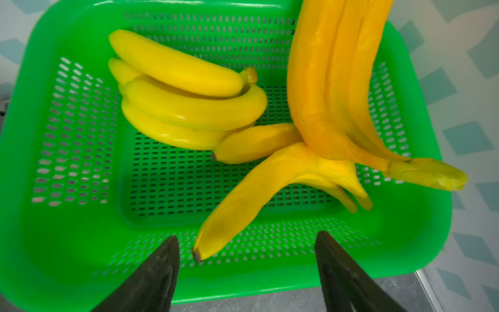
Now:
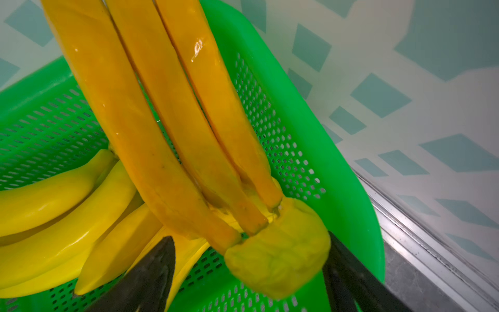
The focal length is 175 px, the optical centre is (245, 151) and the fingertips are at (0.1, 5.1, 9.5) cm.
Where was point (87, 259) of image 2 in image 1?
[221, 139]
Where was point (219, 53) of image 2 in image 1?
[376, 52]
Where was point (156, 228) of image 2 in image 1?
[278, 144]
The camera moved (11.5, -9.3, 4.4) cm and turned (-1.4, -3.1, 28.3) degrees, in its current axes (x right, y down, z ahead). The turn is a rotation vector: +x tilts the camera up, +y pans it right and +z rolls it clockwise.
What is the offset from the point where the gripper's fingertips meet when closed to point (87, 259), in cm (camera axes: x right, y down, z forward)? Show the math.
In image 1: (221, 139)
Lens distortion: small
Without the rotation = (221, 139) rotated by (1.4, 3.1, -28.3) degrees = (226, 145)
Disparity in x = 226 - 87 = 139 px
Pixels from centre = 226 - 245 = -19 px
Depth = (focal length * move right - pixels from centre * move ahead) / disparity = (175 * 11.5 - (-19) * 4.4) / 139 = (2012.5 - (-83.6)) / 139 = 2096.1 / 139 = 15.1 cm
Right of the camera ≈ -13.7 cm
Down from the camera ≈ 8.8 cm
Offset = (right, down, depth) - fingertips = (-13.7, 8.8, 15.1) - (0.1, 5.1, 9.5) = (-13.8, 3.7, 5.6) cm
Would closing now pinch that exact spot? no
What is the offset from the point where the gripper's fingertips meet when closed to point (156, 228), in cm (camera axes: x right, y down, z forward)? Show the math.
In image 1: (278, 144)
Lens distortion: small
Without the rotation = (278, 144) rotated by (1.4, 3.1, -28.3) degrees = (279, 122)
Disparity in x = 279 - 156 = 123 px
Pixels from centre = 279 - 245 = 34 px
Depth = (focal length * move right - pixels from centre * move ahead) / disparity = (175 * 11.5 - 34 * 4.4) / 123 = (2012.5 - 149.6) / 123 = 1862.9 / 123 = 15.1 cm
Right of the camera ≈ -7.7 cm
Down from the camera ≈ 6.2 cm
Offset = (right, down, depth) - fingertips = (-7.7, 6.2, 15.1) - (0.1, 5.1, 9.5) = (-7.8, 1.1, 5.6) cm
Would closing now pinch that exact spot? no
